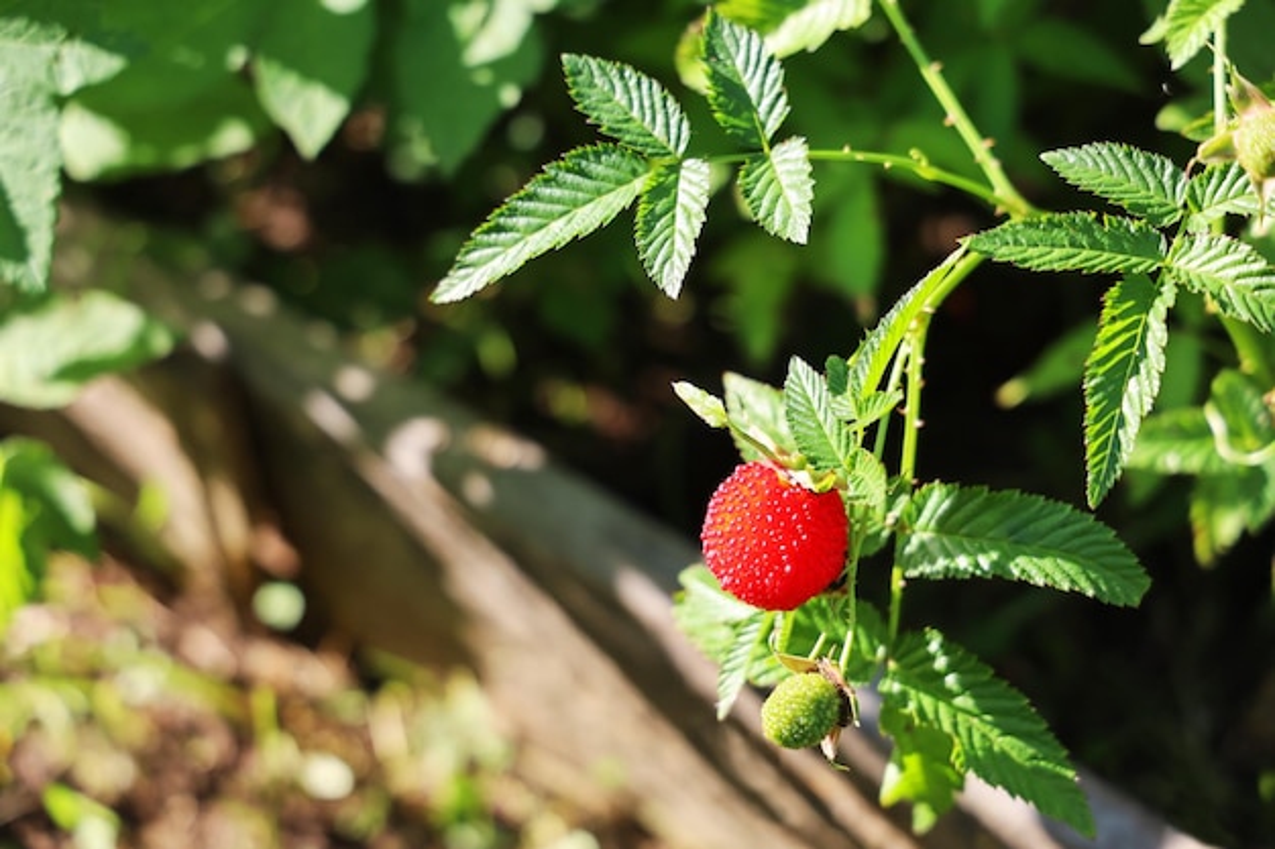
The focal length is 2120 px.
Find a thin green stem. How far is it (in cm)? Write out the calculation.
Pixel: (915, 170)
Edges: (811, 151), (1003, 198)
Span in the image = √((1003 − 811)² + (198 − 151)²) = 198 px
Actual span ≈ 3.6 cm
Depth = focal length × actual span ÷ span in the image = 2120 × 3.6 ÷ 198 = 38.5 cm
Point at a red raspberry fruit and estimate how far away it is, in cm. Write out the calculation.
Pixel: (772, 538)
Edges: (713, 497), (836, 579)
Span in the image = √((836 − 713)² + (579 − 497)²) = 148 px
Actual span ≈ 2.6 cm
Depth = focal length × actual span ÷ span in the image = 2120 × 2.6 ÷ 148 = 37.2 cm
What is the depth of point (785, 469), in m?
0.381
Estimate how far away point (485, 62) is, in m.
0.504
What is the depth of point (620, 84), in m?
0.387
